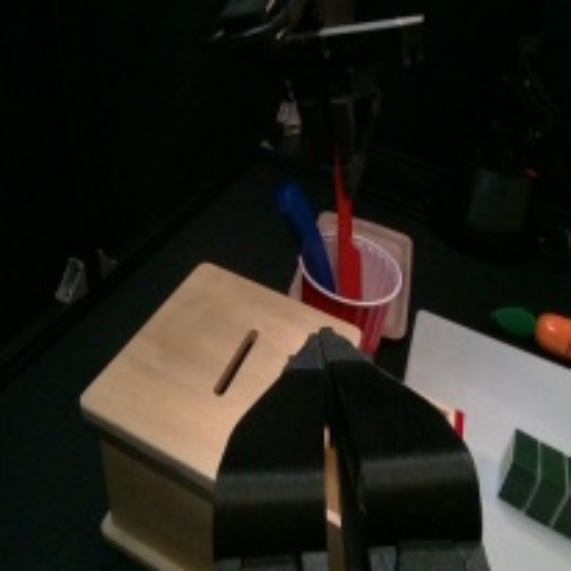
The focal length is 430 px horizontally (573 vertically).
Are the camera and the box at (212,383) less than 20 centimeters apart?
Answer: nope
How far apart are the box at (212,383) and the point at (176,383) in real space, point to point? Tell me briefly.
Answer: Looks like 2.6 centimeters.
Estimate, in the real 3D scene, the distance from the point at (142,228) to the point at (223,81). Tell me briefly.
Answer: I get 24.3 centimeters.
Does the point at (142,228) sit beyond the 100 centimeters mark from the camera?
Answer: nope
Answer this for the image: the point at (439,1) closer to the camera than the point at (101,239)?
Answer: nope
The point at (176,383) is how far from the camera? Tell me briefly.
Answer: Roughly 31.4 centimeters.
